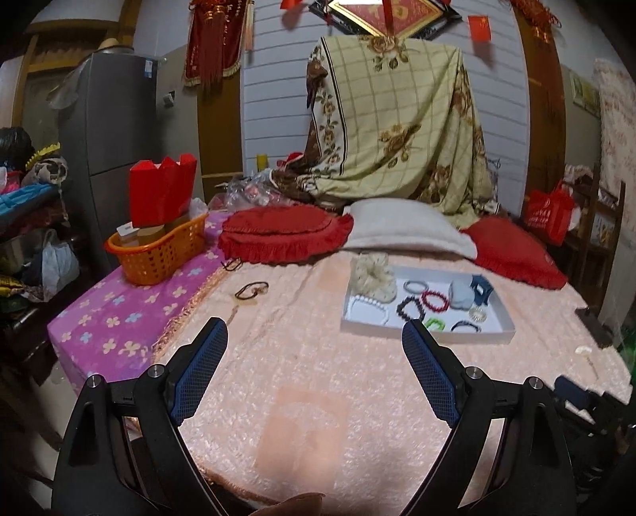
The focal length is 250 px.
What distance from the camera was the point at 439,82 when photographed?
0.840 meters

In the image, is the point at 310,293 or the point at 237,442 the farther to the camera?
the point at 310,293

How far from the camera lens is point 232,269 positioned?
600 mm

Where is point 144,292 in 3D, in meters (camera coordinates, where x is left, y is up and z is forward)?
(0.428, -0.081, 0.505)

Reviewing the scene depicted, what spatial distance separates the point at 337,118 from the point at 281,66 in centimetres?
52.1

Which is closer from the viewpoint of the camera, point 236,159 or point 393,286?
point 393,286

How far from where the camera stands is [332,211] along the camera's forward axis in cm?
109.6

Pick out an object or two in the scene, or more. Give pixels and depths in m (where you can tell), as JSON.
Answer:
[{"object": "loose dark bracelet", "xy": [251, 290]}, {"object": "orange basket", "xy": [157, 252], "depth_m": 0.508}, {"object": "white tray", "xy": [457, 337], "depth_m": 0.355}]

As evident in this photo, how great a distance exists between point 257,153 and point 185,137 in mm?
604

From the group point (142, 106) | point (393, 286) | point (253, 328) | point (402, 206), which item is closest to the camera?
point (253, 328)

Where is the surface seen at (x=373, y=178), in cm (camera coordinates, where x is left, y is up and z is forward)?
(-27.8, 38.7, 109.8)

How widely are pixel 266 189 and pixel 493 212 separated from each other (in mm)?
1151

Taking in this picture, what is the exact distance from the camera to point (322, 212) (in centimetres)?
72.0

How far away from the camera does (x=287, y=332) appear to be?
0.406 m

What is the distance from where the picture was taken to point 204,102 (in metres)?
1.229

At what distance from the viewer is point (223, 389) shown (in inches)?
11.54

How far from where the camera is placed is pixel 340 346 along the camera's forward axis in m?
0.375

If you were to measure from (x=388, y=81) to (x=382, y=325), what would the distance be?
1143mm
